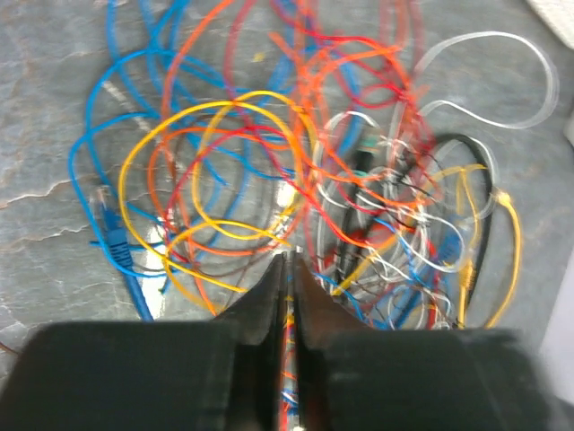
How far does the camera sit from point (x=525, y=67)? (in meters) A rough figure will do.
0.38
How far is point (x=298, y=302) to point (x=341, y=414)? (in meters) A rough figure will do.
0.06
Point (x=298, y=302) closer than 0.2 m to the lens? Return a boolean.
True
